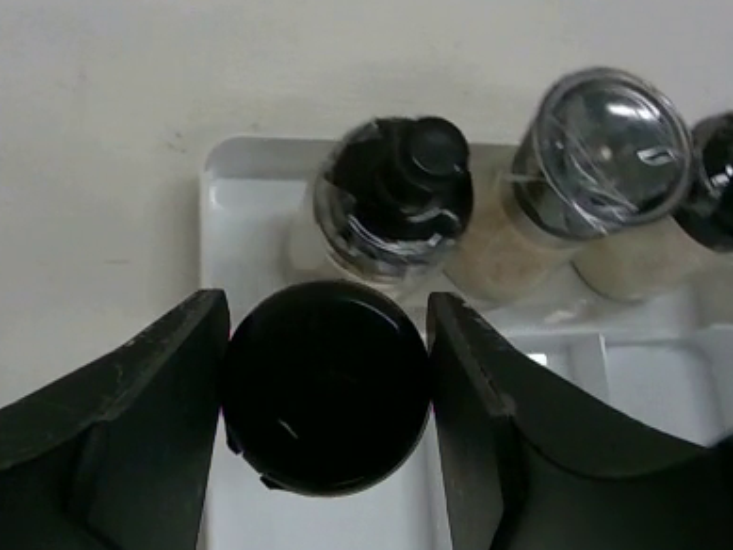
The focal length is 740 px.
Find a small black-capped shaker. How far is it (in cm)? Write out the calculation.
Location: (392, 189)
Opposite edges: (331, 152), (458, 237)
Apparent size = sqrt((458 - 331)^2 + (237 - 152)^2) = 153 px
Physical size: about 5.5 cm
Depth = focal length * physical size / apparent size = 740 * 5.5 / 153 = 26.6 cm
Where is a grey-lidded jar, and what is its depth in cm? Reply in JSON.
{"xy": [600, 151], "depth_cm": 25.9}
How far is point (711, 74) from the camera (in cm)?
45.4
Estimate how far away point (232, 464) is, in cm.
32.8
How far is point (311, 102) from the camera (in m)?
0.396
